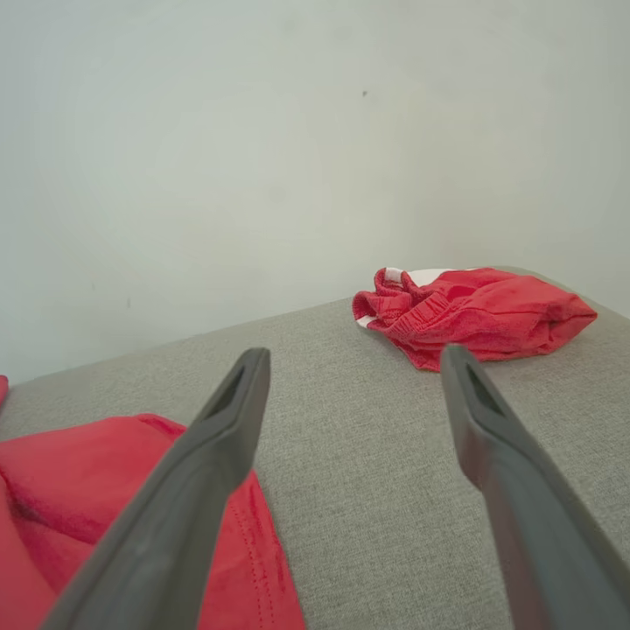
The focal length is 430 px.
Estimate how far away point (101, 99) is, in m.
0.490
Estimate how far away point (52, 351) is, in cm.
59.9
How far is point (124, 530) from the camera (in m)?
0.061
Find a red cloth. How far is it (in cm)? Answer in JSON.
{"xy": [488, 309], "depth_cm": 30.3}
